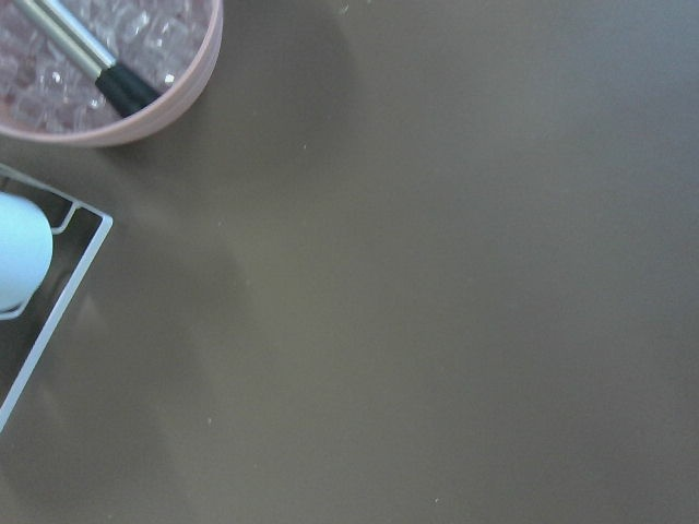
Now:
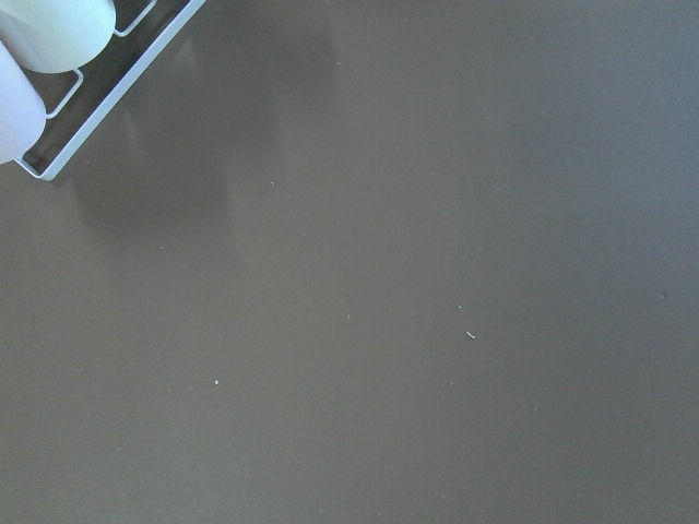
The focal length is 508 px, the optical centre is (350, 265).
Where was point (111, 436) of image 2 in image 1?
out of view
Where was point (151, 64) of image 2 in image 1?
[56, 329]
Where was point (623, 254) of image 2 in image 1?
[583, 402]
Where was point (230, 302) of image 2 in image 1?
out of view
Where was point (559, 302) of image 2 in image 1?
[532, 468]
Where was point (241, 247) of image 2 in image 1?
[192, 495]
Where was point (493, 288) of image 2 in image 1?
[461, 472]
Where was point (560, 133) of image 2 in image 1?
[487, 294]
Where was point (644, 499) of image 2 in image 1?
out of view
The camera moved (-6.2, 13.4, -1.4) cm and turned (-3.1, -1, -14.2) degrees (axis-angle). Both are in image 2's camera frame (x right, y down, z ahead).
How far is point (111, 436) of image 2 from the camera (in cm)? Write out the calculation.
Match in image 1: out of view, so can't triangulate
Depth ≈ 40.7 cm
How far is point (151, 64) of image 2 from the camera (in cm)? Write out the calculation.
Match in image 1: (56, 329)
Lens distortion: small
Without the rotation = (56, 329) rotated by (3.1, 1, 14.2) degrees = (65, 229)
Parallax in y = 229 − 64 = 165 px
Pixels from centre = 229 − 265 = -36 px
Depth = (focal length × move down − pixels from centre × move ahead) / parallax = (508 × 13.4 − (-36) × (-1.4)) / 165 = (6807.2 − 50.4) / 165 = 6756.8 / 165 = 41.0 cm
